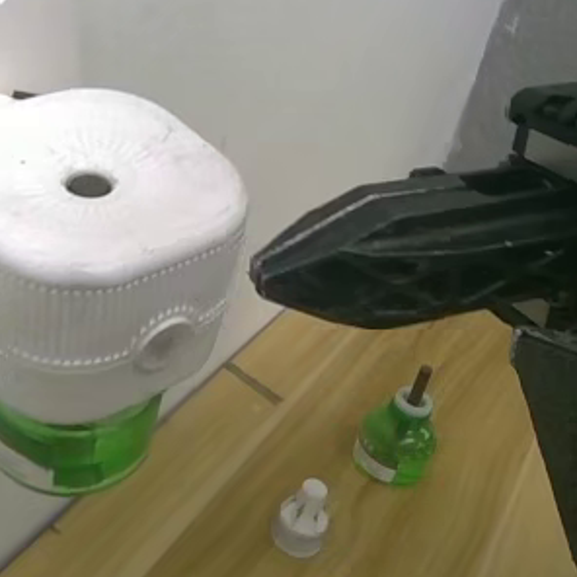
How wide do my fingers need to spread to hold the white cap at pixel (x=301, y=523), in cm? 2.6 cm or so.
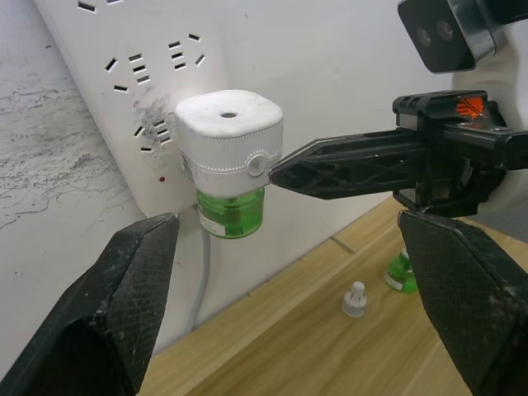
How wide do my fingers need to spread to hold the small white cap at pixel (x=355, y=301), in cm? 2.5 cm or so.
